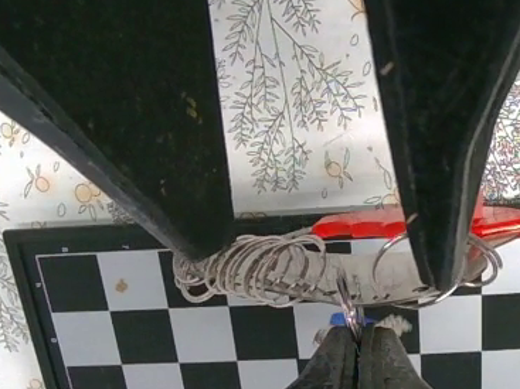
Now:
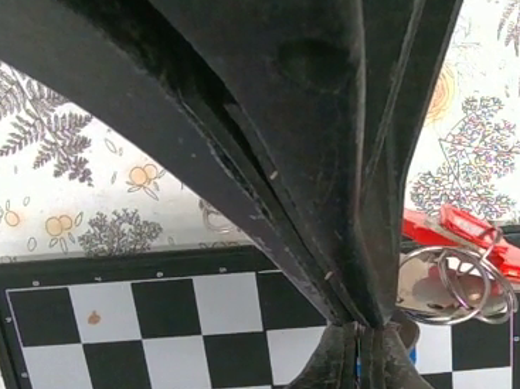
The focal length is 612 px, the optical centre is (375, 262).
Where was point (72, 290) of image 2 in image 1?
[100, 257]
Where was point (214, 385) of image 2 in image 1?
[240, 357]
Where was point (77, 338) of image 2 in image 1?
[104, 306]
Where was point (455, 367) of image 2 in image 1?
[485, 346]
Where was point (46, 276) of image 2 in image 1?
[74, 243]
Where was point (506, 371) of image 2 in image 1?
out of view
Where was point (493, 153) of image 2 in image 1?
out of view
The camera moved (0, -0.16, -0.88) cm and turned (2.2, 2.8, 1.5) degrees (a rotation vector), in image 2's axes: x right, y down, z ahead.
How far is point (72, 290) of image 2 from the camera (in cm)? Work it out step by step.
Match in image 1: (100, 257)
Lens distortion: small
Without the rotation = (100, 257) rotated by (-2.2, -2.8, -1.5) degrees = (63, 288)
Disparity in x = 63 − 72 = -9 px, too small to triangulate
Estimated depth ≈ 34.2 cm
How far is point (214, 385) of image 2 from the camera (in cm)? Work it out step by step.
Match in image 1: (240, 357)
Lens distortion: small
Without the rotation = (240, 357) rotated by (-2.2, -2.8, -1.5) degrees = (210, 386)
Disparity in x = 210 − 214 = -4 px, too small to triangulate
Estimated depth ≈ 36.2 cm
